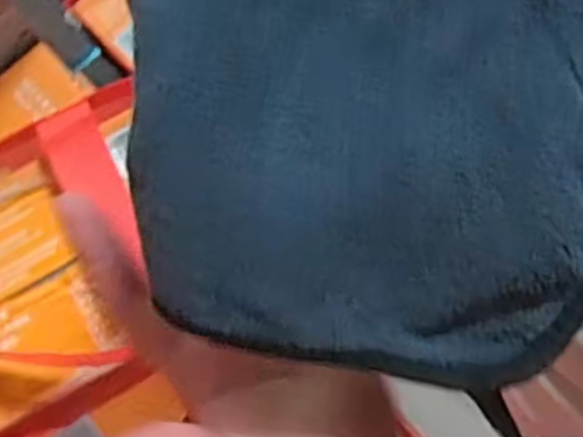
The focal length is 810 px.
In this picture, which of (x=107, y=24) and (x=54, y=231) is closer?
(x=54, y=231)

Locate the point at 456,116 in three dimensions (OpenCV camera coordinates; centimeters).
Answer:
(5.1, -3.2, 24.6)

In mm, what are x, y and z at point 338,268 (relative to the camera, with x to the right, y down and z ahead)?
(14, 15, 243)

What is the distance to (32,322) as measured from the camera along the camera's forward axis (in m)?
0.441

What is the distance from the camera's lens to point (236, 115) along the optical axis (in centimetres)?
22.6

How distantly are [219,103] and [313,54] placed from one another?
31mm

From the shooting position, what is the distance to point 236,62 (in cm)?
22.5

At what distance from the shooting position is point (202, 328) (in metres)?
0.243

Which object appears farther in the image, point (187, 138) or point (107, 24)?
point (107, 24)

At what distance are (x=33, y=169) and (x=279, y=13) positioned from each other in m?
0.262

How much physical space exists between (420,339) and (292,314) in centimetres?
5.0

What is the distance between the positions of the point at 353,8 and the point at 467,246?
8.1 cm

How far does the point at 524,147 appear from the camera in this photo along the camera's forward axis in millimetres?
255

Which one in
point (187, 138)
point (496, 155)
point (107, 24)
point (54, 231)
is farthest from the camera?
point (107, 24)

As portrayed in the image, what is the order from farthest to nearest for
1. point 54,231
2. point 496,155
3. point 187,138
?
point 54,231
point 496,155
point 187,138

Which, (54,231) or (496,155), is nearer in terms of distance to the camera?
(496,155)

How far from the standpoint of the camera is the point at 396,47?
23.9 centimetres

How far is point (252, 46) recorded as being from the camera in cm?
22.5

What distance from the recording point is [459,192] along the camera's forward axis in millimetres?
245

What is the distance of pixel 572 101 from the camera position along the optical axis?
10.46 inches

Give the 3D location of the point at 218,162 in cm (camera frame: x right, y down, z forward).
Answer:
(-2.0, -1.6, 22.8)

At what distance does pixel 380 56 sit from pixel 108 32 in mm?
820

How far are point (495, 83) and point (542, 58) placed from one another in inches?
0.88
